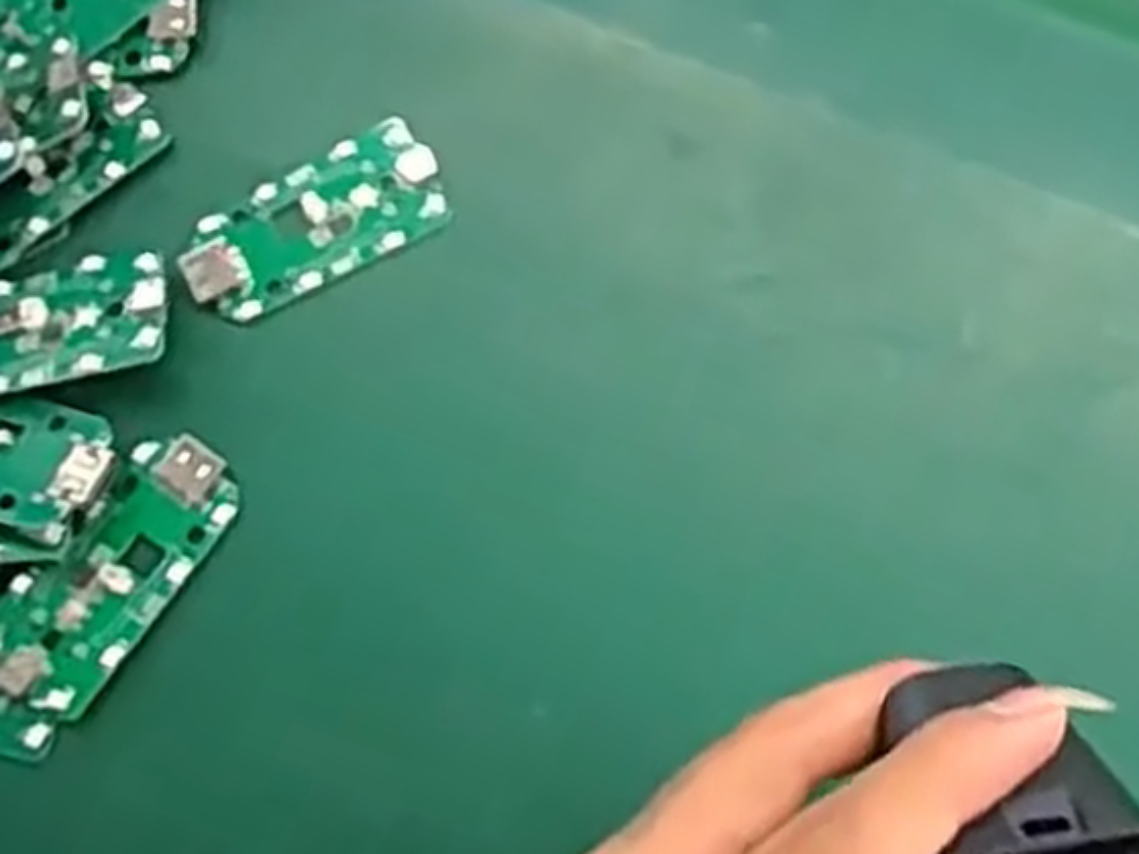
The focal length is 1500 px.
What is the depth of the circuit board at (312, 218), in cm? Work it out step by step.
Edge pixels: (185, 285), (437, 158)
Physical span: about 7.0 cm
Span in the image = sqrt((437 - 185)^2 + (285 - 158)^2) = 282 px
Depth = focal length * physical span / span in the image = 1500 * 7.0 / 282 = 37.2 cm
